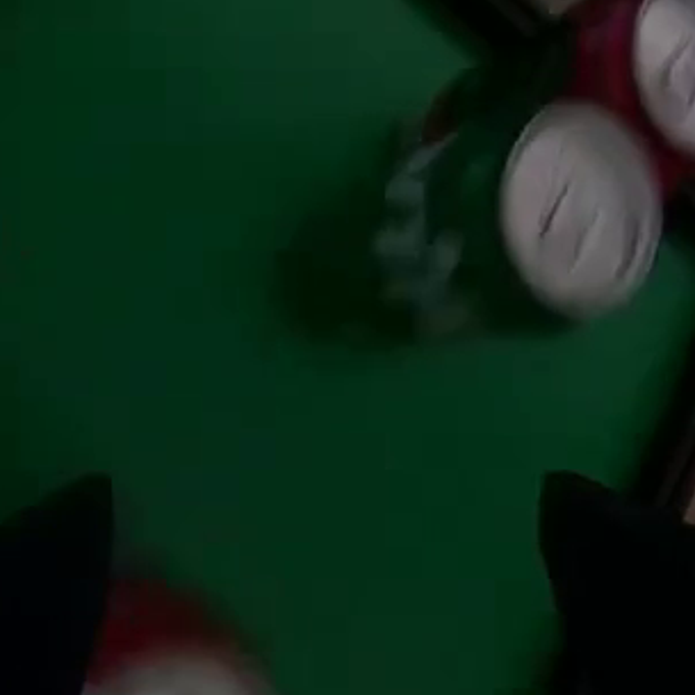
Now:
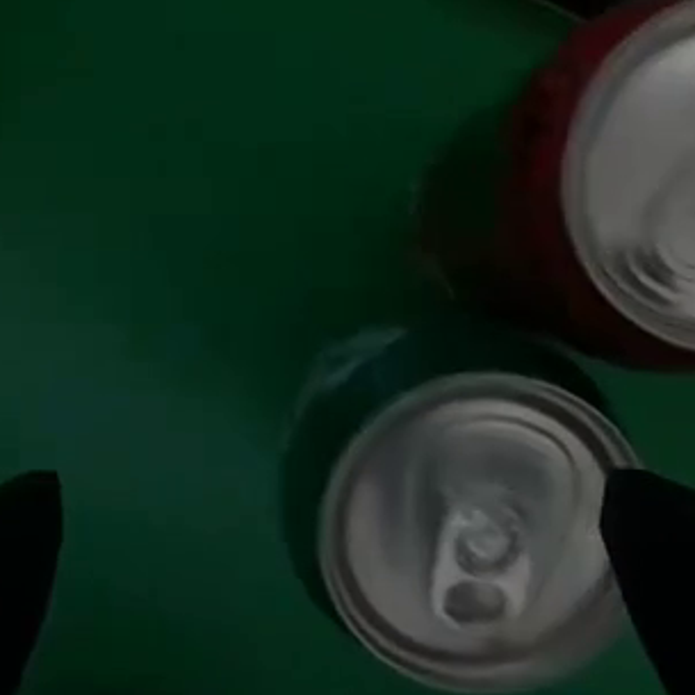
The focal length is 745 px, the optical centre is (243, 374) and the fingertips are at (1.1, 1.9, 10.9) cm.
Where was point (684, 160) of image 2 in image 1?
[676, 49]
